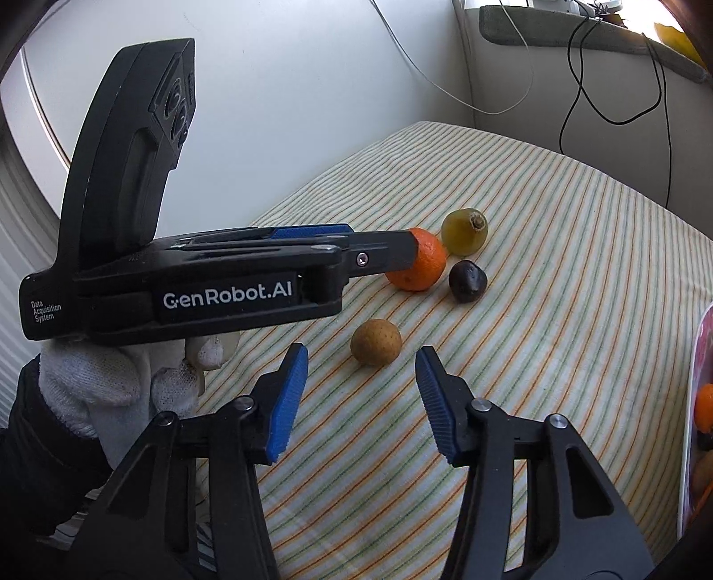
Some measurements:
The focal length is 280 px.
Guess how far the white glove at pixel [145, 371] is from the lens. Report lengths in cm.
7.5 cm.

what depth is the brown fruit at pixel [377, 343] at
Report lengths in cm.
13.5 cm.

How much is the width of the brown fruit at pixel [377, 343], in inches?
The brown fruit at pixel [377, 343]: about 1.1 in.

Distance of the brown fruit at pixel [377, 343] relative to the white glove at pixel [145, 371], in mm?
Around 107 mm, point to point.

